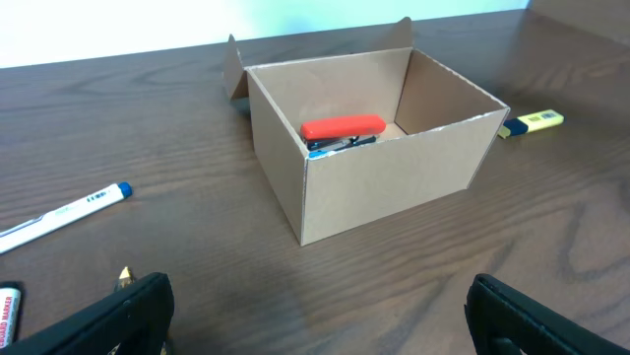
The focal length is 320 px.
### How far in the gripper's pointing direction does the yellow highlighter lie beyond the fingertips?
334 mm

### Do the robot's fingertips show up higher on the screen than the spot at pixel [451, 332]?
yes

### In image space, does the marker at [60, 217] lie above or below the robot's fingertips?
above

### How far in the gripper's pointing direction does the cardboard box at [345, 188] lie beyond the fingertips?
142 mm

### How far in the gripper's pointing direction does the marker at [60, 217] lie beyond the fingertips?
152 mm

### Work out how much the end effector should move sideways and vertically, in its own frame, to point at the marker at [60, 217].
215 mm left and 74 mm down

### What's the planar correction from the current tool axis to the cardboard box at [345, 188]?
21 mm right and 41 mm down

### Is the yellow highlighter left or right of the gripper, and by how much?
283 mm right

